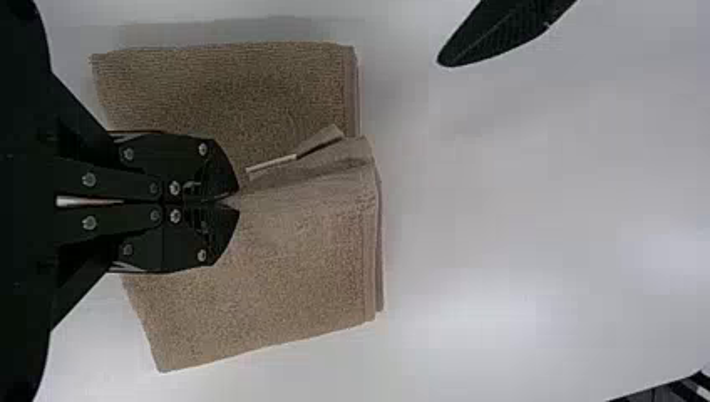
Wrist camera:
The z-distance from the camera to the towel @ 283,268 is 239 mm.
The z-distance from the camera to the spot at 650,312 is 436 mm.
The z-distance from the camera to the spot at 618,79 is 345 mm.
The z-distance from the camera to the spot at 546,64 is 323 mm.
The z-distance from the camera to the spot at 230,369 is 316 mm.
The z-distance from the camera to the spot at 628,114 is 358 mm.
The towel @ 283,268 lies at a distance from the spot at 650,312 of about 456 mm.
